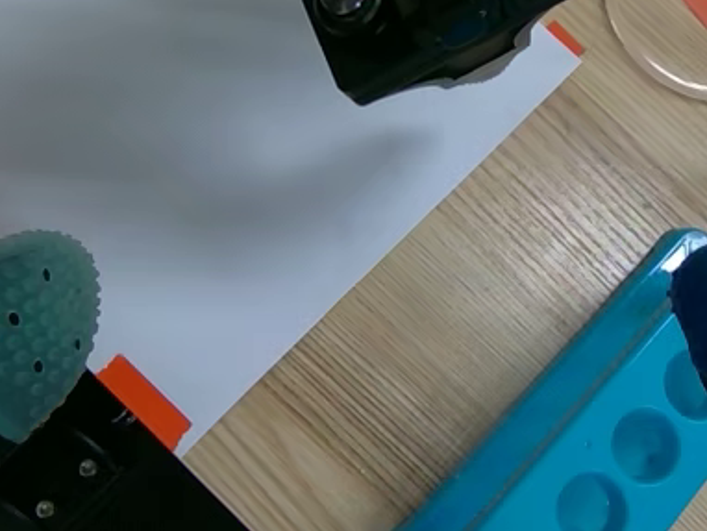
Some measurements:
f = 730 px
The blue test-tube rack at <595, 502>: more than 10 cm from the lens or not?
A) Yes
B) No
A
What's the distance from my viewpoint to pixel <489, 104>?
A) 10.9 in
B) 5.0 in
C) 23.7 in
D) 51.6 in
A
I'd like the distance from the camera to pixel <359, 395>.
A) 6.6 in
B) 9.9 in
B
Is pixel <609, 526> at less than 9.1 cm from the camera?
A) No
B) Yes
A
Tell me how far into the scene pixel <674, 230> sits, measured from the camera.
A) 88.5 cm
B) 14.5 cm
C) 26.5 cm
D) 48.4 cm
C
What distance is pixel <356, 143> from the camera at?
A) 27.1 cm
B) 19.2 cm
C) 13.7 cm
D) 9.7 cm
A
